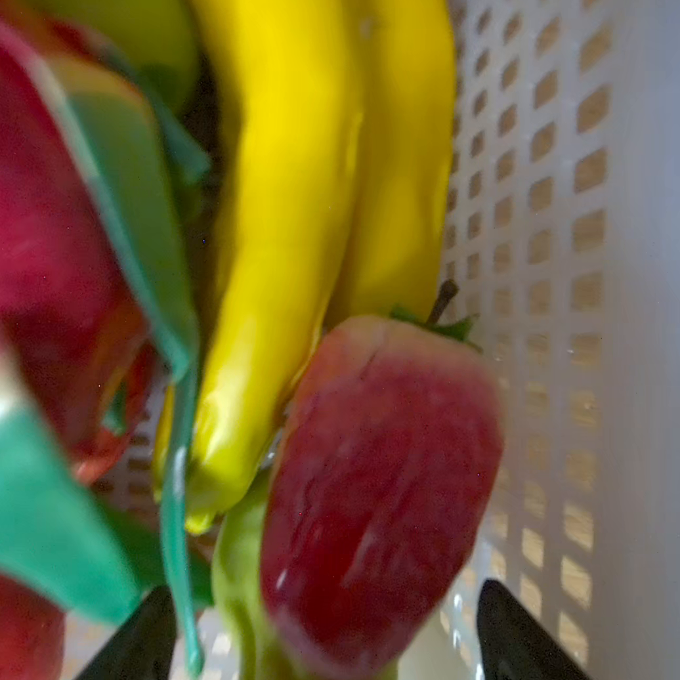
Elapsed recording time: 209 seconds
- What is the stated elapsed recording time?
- 209 seconds
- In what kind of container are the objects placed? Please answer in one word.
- Basket
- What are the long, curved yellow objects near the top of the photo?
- Artificial bananas
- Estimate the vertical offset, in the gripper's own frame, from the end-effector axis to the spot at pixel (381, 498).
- 1.0 inches up
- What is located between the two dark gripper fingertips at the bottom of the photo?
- A red artificial fruit
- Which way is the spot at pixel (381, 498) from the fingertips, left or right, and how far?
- 0.5 inches right
